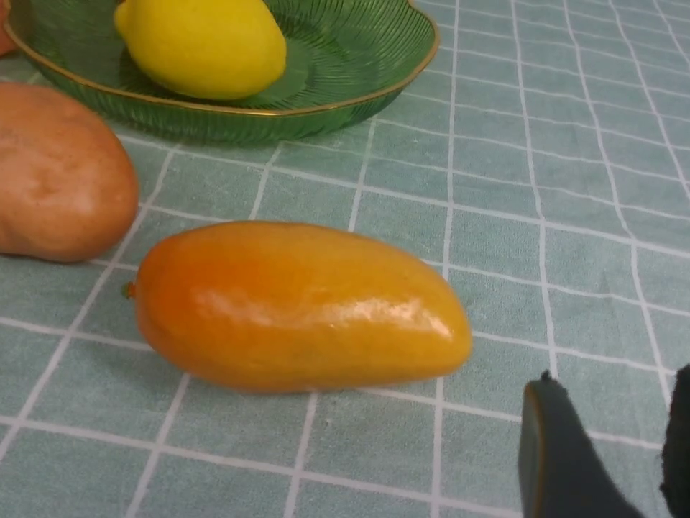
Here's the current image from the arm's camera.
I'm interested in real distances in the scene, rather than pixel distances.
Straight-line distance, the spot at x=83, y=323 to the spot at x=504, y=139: 25.9 centimetres.
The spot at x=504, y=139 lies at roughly 39.2 centimetres from the camera.
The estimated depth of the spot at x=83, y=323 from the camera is 25.6 centimetres.
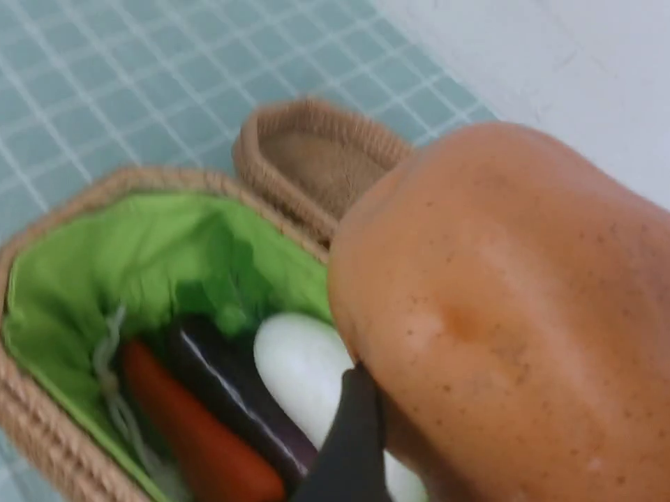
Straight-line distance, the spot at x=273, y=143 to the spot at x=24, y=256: 21.7 centimetres.
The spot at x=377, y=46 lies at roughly 64.0 centimetres from the camera.
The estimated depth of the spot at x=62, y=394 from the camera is 27.3 centimetres.
